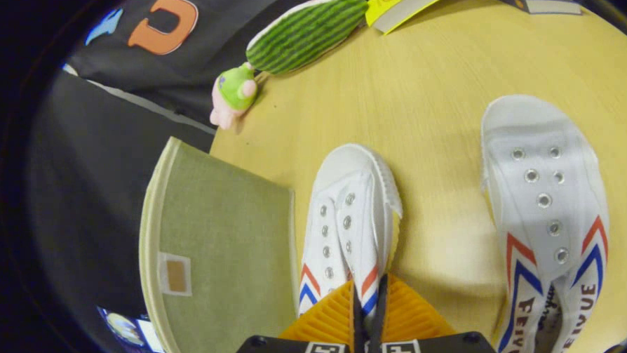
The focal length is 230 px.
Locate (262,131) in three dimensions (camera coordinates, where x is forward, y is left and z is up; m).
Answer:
(0.467, 0.111, 0.109)

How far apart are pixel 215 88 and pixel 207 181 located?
42.6 cm

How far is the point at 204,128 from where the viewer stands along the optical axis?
1.01 meters

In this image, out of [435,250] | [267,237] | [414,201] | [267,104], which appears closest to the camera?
[435,250]

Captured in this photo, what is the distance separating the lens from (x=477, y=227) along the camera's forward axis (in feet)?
0.45

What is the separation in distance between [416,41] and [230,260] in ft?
1.36

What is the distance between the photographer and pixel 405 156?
21.2 centimetres

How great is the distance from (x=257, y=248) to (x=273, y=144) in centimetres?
23.4

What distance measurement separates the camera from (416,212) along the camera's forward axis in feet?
0.60

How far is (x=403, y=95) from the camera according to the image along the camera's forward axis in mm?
242

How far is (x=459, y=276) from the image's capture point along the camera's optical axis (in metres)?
0.13

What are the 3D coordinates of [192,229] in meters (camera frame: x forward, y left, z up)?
(0.185, 0.117, -0.053)

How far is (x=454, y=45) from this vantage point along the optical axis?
0.21 meters

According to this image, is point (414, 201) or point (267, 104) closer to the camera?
point (414, 201)

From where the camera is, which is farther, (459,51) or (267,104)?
(267,104)

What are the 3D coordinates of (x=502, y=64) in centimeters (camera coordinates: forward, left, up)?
(15.6, -20.1, 15.6)

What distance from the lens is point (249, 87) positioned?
502 millimetres

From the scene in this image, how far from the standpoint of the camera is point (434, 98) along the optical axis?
210mm

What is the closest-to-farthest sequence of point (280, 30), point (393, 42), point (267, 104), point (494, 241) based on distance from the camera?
point (494, 241)
point (393, 42)
point (280, 30)
point (267, 104)

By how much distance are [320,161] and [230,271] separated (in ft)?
0.62

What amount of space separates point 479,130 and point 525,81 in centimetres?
9.9

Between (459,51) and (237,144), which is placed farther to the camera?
(237,144)
